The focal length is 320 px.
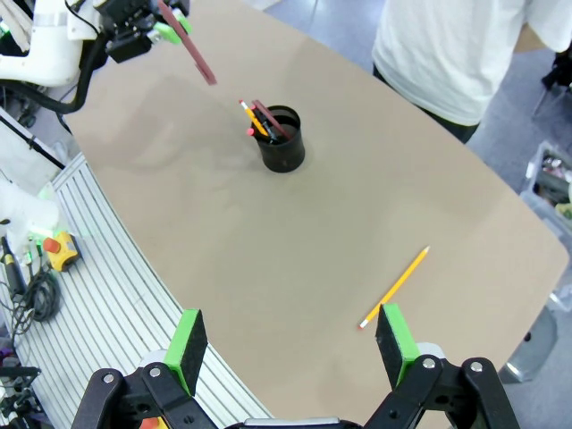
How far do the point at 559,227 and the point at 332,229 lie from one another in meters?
1.488

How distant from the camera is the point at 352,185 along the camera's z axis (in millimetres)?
572

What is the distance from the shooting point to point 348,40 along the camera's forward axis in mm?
1957

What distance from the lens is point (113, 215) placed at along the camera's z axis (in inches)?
30.22

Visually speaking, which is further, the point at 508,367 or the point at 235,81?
the point at 508,367

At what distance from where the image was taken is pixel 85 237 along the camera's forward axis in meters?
0.764

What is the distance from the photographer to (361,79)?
2.111 ft

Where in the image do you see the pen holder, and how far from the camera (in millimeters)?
(284, 144), 505 millimeters

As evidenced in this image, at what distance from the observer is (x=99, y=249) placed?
74.6 centimetres

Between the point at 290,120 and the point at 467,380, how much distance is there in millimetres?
513

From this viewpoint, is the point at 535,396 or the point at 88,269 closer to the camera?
the point at 88,269

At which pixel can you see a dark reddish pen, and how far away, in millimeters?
[269,119], 522 millimeters

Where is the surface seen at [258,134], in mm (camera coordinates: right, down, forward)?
(-47, -147, 532)

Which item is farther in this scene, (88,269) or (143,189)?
(88,269)

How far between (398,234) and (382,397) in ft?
0.905

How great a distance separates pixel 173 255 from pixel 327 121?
0.391 m

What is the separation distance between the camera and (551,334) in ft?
3.320

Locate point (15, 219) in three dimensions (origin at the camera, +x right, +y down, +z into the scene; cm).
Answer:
(-71.2, -0.6, 63.8)

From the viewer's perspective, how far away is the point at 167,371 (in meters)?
0.098
